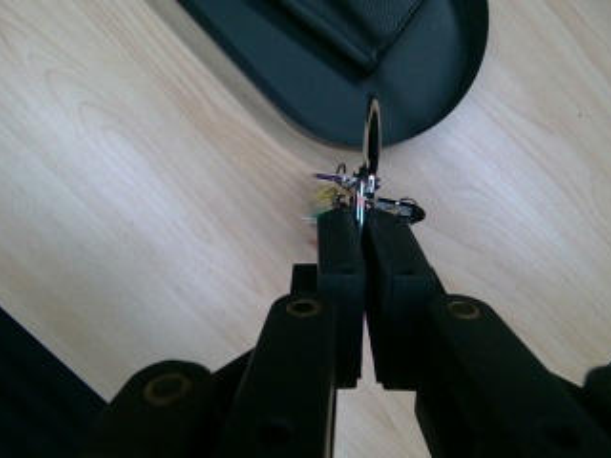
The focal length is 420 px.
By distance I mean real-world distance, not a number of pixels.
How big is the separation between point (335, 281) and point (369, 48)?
223mm

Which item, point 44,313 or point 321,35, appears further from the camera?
point 44,313

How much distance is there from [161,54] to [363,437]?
1.012 ft

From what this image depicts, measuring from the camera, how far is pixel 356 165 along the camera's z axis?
290 mm

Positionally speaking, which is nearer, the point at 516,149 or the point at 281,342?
the point at 281,342

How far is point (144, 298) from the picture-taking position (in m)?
0.296

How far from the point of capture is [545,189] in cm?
29.4

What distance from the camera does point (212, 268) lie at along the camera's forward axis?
0.294 metres

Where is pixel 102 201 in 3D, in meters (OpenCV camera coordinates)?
(-0.138, -0.019, 0.289)

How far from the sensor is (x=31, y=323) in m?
0.296

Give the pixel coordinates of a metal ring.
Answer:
(373, 134)

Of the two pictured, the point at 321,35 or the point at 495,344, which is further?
the point at 321,35

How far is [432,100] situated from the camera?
283 millimetres

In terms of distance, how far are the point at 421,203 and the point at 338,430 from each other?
0.585ft

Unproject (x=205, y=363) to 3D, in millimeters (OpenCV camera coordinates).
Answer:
(-71, 97, 301)

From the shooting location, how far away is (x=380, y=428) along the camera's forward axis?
0.308m

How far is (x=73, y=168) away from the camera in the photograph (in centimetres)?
28.6

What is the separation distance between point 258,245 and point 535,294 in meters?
0.208

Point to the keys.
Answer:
(346, 191)
